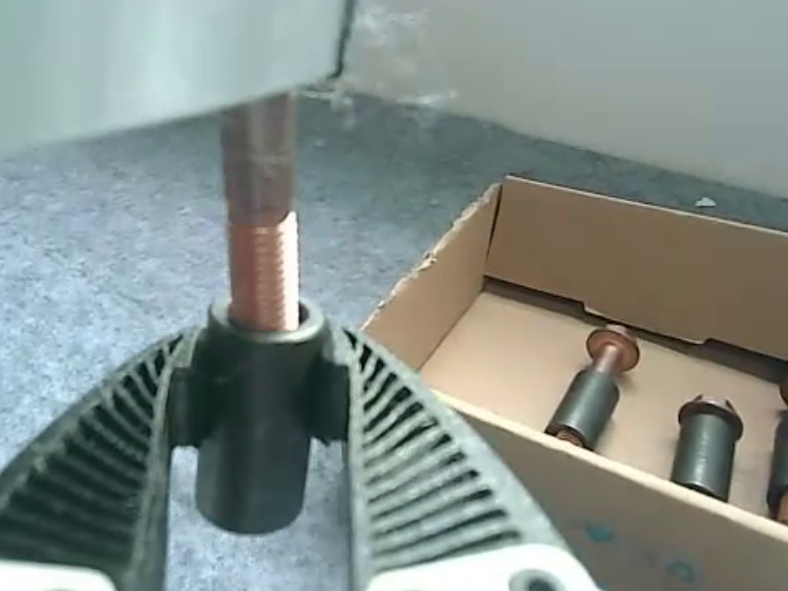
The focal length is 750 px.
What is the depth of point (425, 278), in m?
0.31
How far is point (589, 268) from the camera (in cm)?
33.9
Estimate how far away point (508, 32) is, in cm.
51.5
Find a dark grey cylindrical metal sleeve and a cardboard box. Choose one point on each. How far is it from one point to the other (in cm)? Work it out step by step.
Dark grey cylindrical metal sleeve: pixel (254, 372), depth ≈ 11.1 cm
Cardboard box: pixel (543, 263), depth ≈ 35.1 cm
Offset in the image plane ≈ 11.8 cm
Depth offset = 35.1 - 11.1 = 24.0 cm
Straight-line distance = √(offset in the image plane² + depth offset²) = √(11.8² + 24.0²) = 26.7 cm
